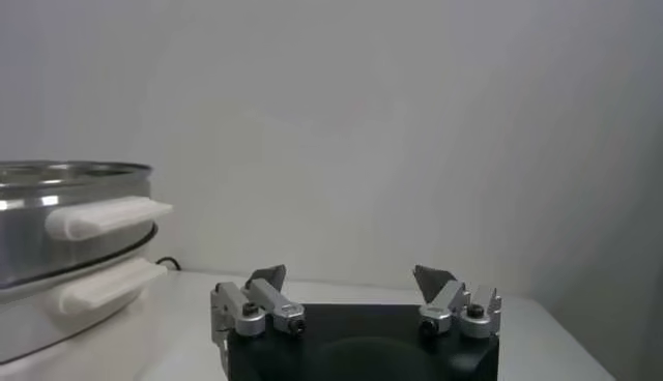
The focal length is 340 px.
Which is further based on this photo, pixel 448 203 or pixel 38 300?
pixel 448 203

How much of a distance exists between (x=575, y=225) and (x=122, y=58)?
0.84 meters

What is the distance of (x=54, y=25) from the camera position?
63.7 centimetres

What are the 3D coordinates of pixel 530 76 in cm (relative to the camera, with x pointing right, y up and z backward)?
(30.0, 17.8, -51.6)

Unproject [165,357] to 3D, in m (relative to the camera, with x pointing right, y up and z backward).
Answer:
(-0.204, -0.198, -0.403)

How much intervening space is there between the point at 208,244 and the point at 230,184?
0.412ft

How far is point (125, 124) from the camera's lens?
2.089ft

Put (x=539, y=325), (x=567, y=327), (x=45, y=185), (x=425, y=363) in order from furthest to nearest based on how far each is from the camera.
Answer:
1. (x=567, y=327)
2. (x=539, y=325)
3. (x=45, y=185)
4. (x=425, y=363)

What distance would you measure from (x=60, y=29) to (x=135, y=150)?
0.27 meters

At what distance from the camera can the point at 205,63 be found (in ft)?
1.96

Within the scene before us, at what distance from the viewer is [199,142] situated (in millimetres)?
617

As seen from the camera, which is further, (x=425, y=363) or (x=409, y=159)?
(x=409, y=159)

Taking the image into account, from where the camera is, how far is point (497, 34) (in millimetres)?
516

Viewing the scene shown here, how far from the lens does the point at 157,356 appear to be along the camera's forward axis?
15.93 inches

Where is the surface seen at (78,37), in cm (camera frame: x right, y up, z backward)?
(-48.3, 29.0, -63.2)

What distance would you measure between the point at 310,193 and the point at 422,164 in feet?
0.64

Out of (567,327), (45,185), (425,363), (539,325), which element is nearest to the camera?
(425,363)

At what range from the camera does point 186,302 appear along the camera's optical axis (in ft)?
1.75

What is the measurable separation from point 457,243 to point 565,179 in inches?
7.62

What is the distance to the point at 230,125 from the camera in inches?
23.73

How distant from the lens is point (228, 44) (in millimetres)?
586

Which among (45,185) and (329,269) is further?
(329,269)

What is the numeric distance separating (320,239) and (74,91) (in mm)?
553
